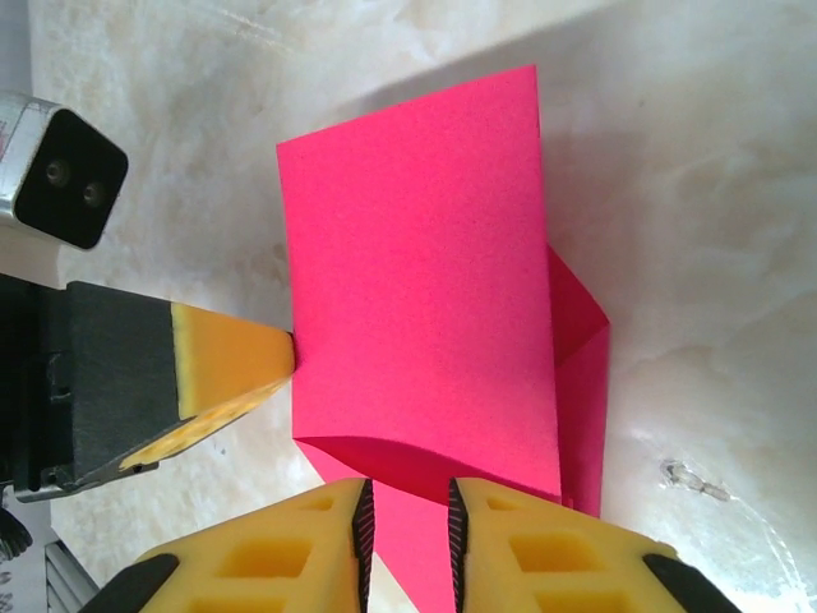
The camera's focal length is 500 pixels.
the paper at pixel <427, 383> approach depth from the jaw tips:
4.4 centimeters
